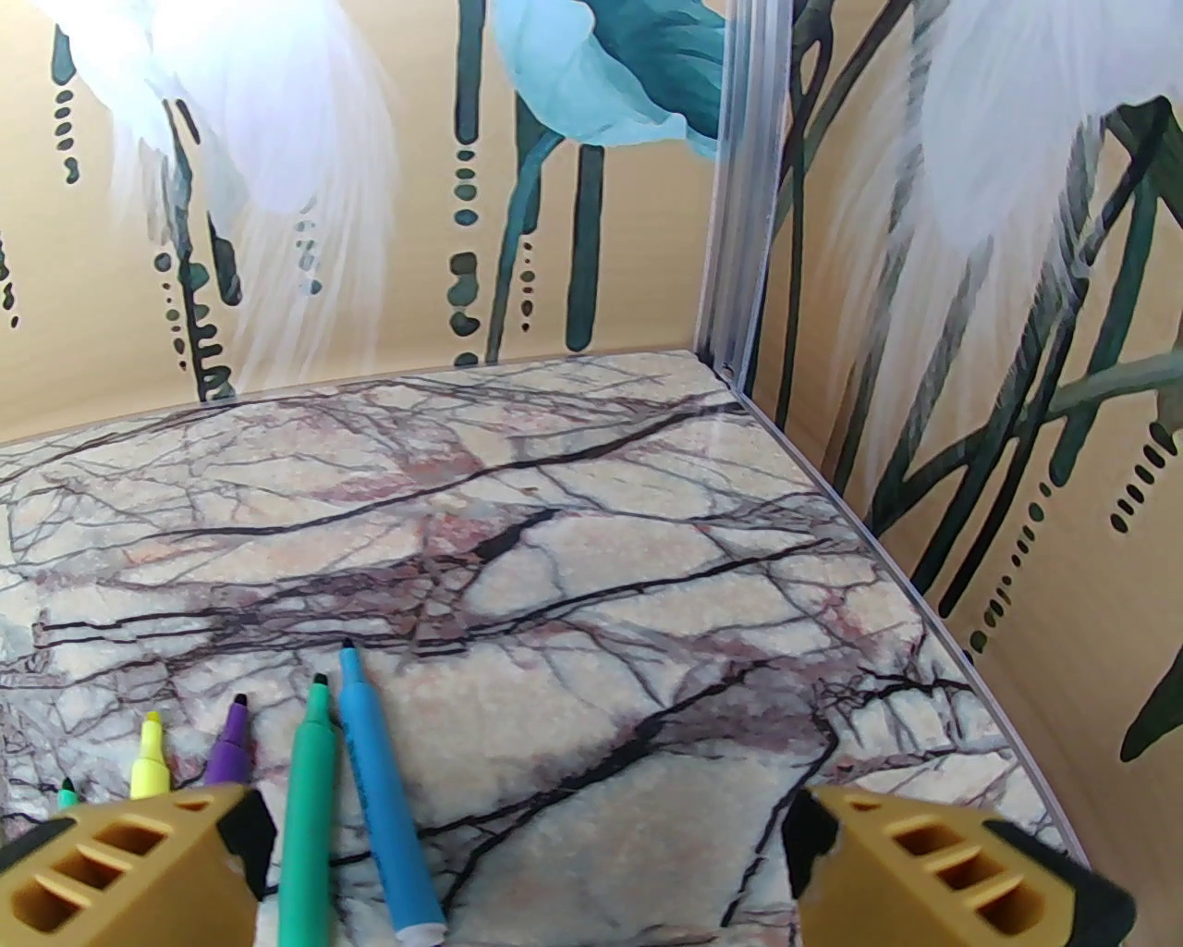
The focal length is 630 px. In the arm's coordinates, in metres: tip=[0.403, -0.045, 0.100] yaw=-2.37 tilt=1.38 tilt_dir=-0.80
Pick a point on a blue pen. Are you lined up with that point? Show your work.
Blue pen: pixel (412, 903)
Where the gripper would land if it went straight down: (533, 908)
Offset right in the image ≈ -0.034 m
Offset up in the image ≈ -0.003 m
Image right, in the arm's axes = (cos(yaw), sin(yaw)) = (cos(-2.37), sin(-2.37)) = (-0.717, -0.697)
Image up, in the arm's axes = (-sin(yaw), cos(yaw)) = (0.697, -0.717)
Move = offset right * image right + offset up * image up = -0.034 * (-0.717, -0.697) + (-0.003) * (0.697, -0.717) = (0.022, 0.026) m
Target = tip + move = (0.403, -0.045) + (0.022, 0.026) = (0.425, -0.019) m
Distance to move = sqrt(0.022^2 + 0.026^2) = 0.034 m
Lined up (within 0.02 m)? 0.034 >= 0.02, so no
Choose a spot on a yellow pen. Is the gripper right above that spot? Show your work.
Yellow pen: pixel (150, 770)
Where the gripper would land if it went straight down: (533, 908)
Offset right in the image ≈ -0.134 m
Offset up in the image ≈ 0.027 m
Image right, in the arm's axes = (cos(yaw), sin(yaw)) = (cos(-2.37), sin(-2.37)) = (-0.717, -0.697)
Image up, in the arm's axes = (-sin(yaw), cos(yaw)) = (0.697, -0.717)
Move = offset right * image right + offset up * image up = -0.134 * (-0.717, -0.697) + 0.027 * (0.697, -0.717) = (0.115, 0.074) m
Target = tip + move = (0.403, -0.045) + (0.115, 0.074) = (0.518, 0.029) m
Distance to move = sqrt(0.115^2 + 0.074^2) = 0.137 m
Lined up (within 0.02 m)? 0.137 >= 0.02, so no
